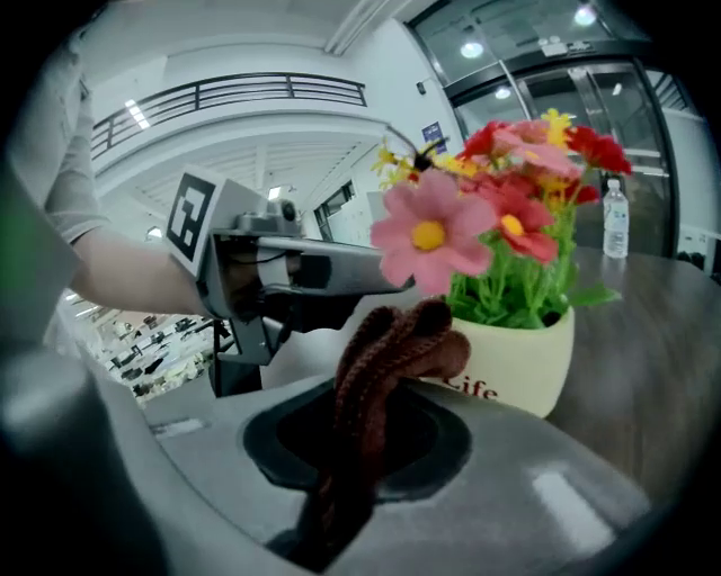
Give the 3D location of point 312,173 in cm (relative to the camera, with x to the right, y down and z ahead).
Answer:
(-117.9, -276.0, 351.4)

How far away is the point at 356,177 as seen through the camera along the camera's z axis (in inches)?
128.20

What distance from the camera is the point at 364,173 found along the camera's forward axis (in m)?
3.034

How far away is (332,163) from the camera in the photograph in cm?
327.7

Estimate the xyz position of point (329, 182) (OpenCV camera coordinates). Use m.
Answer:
(-0.872, -2.854, 4.068)

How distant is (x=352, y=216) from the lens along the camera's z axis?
3293 mm

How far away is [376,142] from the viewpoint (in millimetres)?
2338

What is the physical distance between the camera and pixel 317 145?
2.421 metres

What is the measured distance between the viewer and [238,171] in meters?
2.212

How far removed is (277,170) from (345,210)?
1624mm

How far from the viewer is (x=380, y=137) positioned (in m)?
2.195

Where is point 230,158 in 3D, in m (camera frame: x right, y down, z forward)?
(-1.971, -1.975, 1.784)

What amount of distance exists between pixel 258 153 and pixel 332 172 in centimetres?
215.8

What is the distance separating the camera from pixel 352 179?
3402 millimetres

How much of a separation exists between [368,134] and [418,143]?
0.757m
